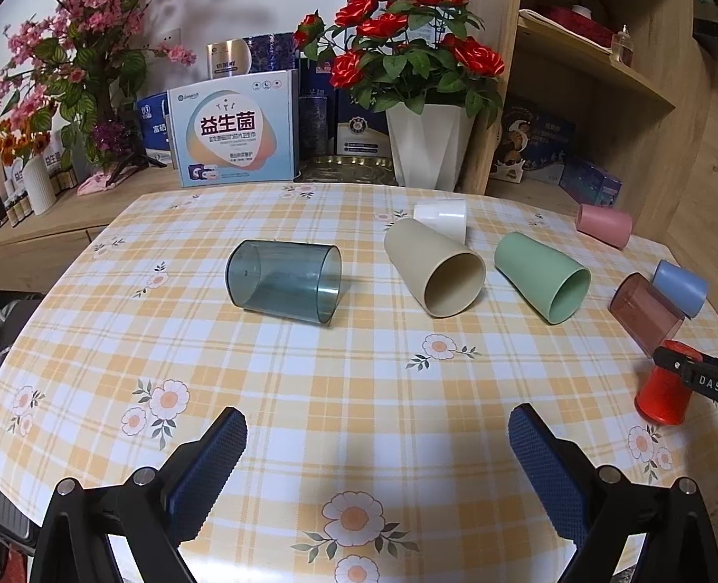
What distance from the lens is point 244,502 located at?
6.74 inches

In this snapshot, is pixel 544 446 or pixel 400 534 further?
pixel 400 534

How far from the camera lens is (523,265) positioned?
12.56 inches

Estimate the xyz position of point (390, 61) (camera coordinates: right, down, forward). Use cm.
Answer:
(3.9, -31.8, 36.4)

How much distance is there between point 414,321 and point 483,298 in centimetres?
9.0

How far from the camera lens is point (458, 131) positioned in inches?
19.43

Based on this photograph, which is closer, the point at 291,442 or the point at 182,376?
the point at 291,442

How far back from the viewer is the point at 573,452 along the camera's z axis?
2.71 inches

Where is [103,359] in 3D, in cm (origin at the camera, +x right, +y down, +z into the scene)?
(-25.9, 6.2, 24.8)

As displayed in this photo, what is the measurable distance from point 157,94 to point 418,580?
119.7 centimetres

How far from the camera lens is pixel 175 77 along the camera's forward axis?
70.2 cm

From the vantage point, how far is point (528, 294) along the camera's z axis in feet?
1.033

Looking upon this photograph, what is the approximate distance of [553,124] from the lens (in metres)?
0.674

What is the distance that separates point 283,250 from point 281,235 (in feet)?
0.505

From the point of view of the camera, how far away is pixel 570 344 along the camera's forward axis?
289 millimetres

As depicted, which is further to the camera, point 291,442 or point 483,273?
point 483,273

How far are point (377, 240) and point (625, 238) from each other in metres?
0.470

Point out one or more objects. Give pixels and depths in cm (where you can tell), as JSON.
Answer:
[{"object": "rose pot", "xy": [426, 143], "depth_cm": 51.6}, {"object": "red cup", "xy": [663, 397]}]
